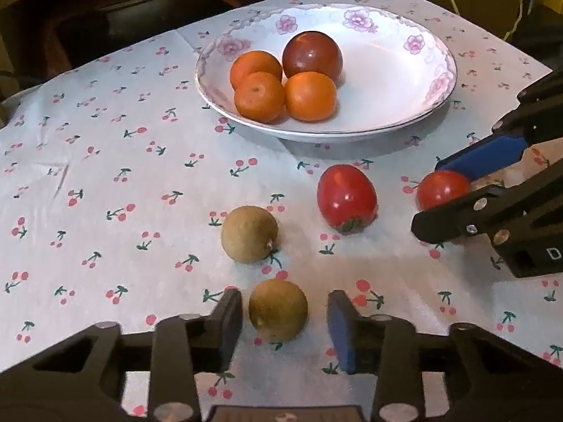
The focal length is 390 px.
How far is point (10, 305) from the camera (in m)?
0.170
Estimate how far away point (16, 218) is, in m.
0.212
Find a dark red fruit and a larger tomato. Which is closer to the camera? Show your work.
Dark red fruit: pixel (312, 57), depth ≈ 23.9 cm
Larger tomato: pixel (346, 196), depth ≈ 17.9 cm
Comparison: 17.9 < 23.9
Closer to the camera: larger tomato
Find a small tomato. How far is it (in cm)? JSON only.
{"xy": [442, 188], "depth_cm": 17.6}
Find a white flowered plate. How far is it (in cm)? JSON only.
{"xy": [391, 110], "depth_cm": 24.7}
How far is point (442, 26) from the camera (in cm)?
34.0
